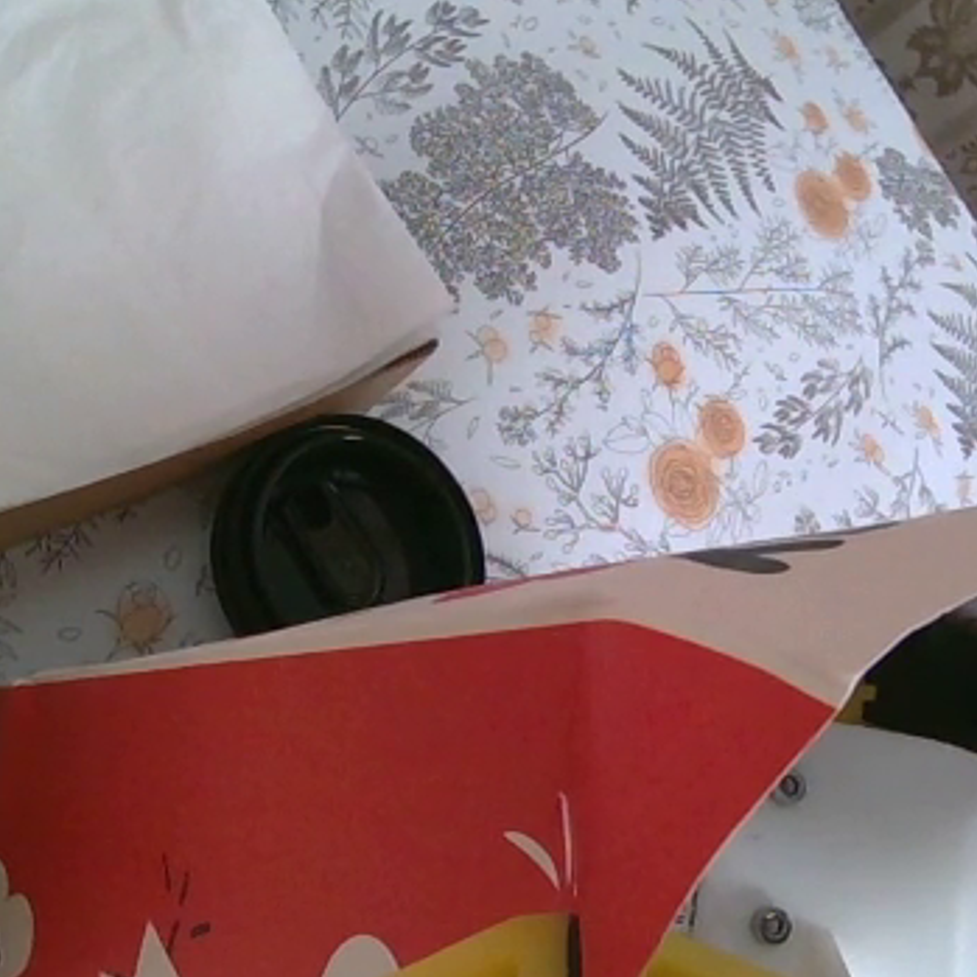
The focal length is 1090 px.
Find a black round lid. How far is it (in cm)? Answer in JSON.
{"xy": [342, 519], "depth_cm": 36.3}
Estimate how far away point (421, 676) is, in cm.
11.6
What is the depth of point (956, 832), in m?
0.162
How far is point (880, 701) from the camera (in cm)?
22.0
